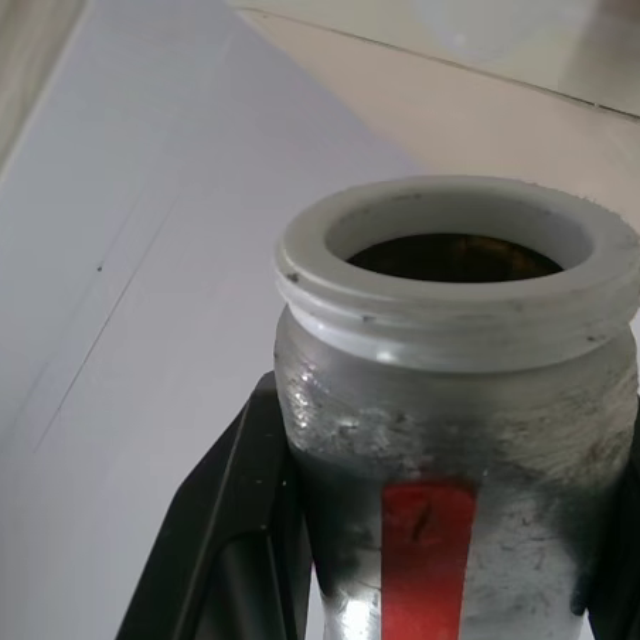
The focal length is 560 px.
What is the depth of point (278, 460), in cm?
6.7
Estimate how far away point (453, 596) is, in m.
0.066
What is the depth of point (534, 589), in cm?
6.7
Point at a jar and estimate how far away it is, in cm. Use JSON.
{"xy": [456, 368], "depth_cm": 5.5}
